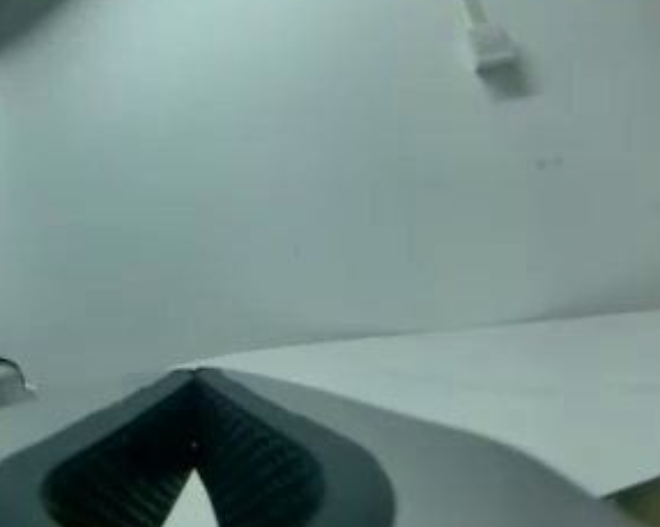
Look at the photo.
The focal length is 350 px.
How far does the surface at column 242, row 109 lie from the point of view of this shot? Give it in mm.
roughly 813mm
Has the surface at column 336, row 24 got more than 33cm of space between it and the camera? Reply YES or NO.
YES
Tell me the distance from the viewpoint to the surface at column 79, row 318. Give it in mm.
roughly 984mm
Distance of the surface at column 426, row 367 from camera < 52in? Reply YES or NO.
YES
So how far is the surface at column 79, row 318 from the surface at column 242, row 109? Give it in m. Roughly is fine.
roughly 0.89m
